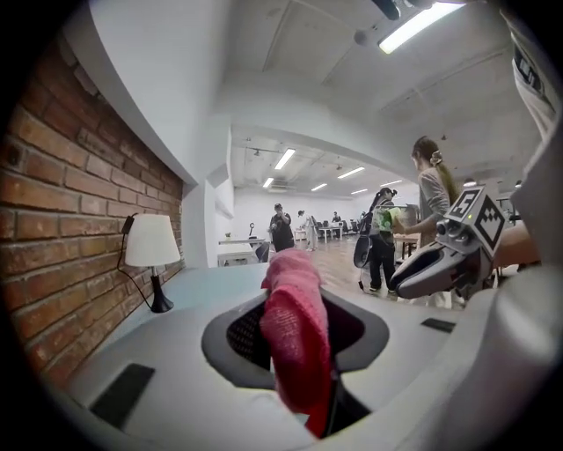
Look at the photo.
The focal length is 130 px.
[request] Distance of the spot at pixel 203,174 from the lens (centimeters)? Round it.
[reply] Roughly 92 centimeters from the viewpoint.
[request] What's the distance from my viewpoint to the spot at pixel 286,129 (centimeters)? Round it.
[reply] Roughly 130 centimeters from the viewpoint.
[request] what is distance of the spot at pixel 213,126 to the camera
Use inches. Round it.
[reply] Around 37 inches.
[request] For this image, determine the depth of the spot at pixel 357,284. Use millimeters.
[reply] That's 2054 millimeters.
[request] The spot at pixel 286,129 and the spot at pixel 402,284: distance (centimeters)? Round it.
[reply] roughly 164 centimeters
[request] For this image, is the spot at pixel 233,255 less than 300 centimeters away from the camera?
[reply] Yes
